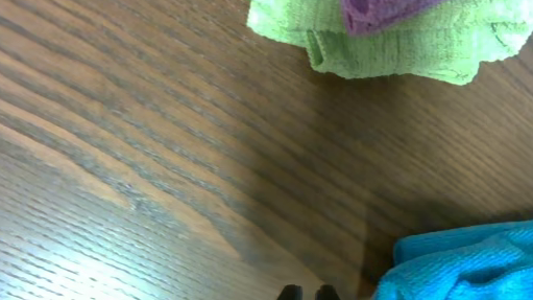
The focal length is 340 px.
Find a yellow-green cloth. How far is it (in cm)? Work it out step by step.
Location: (474, 29)
Opposite edges: (272, 38), (527, 38)
Size in pixels = 527 - 272 = 255 px
Real size ≈ 15.2 cm
Depth = focal length · real size / size in pixels = 340 · 15.2 / 255 = 20.3 cm
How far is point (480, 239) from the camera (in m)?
0.21
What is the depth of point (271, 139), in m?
0.20
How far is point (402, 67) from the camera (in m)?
0.19
